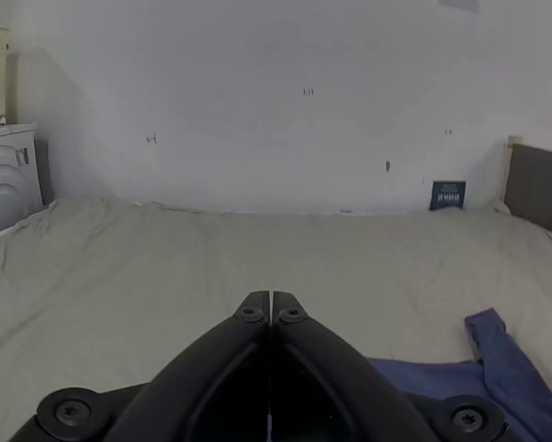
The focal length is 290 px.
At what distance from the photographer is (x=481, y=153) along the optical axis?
108.0cm

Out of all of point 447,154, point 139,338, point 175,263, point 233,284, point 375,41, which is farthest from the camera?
point 447,154

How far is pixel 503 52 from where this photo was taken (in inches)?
35.29

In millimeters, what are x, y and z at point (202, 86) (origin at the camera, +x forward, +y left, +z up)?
(1023, 290, 517)

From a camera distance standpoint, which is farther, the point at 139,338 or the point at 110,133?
the point at 110,133

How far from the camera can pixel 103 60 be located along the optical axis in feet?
3.230

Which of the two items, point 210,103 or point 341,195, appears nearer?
point 210,103

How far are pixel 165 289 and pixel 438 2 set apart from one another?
4.634 ft

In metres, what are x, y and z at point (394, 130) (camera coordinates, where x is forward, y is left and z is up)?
(1.064, -0.478, 0.349)

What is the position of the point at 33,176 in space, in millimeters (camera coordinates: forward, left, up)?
(1036, 1124, 149)

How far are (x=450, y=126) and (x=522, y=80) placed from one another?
50.6 centimetres

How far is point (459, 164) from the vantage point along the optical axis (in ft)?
3.617

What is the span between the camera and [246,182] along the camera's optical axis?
1.160 meters

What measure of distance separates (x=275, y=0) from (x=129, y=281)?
107.0 centimetres

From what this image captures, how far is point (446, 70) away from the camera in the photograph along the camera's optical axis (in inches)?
37.67

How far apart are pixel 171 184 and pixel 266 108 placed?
0.510 meters

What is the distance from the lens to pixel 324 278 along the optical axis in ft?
2.207

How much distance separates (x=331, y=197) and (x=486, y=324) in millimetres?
810

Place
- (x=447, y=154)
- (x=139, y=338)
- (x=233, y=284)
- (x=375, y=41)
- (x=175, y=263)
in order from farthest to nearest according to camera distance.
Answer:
(x=447, y=154)
(x=375, y=41)
(x=175, y=263)
(x=233, y=284)
(x=139, y=338)

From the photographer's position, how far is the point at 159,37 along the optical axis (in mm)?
947

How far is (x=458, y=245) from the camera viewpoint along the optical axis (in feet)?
2.606

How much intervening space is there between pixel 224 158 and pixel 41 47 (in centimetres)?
114.3

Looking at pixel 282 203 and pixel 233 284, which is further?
pixel 282 203
